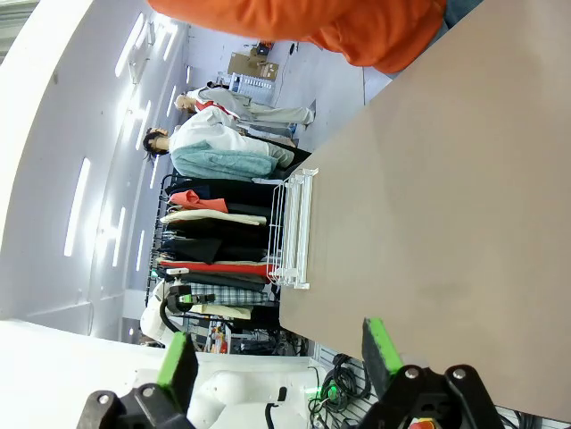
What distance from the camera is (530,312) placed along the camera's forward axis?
0.937 feet

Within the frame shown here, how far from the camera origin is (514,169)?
1.095 ft

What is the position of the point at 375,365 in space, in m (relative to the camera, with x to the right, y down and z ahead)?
(0.036, 0.053, 0.112)

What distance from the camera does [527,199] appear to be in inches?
12.39

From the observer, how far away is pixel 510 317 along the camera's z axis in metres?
0.31

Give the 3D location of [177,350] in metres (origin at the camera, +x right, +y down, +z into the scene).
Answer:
(-0.039, 0.048, 0.115)

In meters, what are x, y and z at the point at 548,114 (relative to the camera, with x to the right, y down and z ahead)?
(0.316, -0.130, 0.274)

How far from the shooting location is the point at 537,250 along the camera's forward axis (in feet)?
0.95

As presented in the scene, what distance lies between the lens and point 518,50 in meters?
0.31

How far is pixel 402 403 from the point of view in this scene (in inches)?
3.31

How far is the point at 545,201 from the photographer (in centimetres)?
28.5

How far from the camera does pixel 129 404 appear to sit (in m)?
0.08
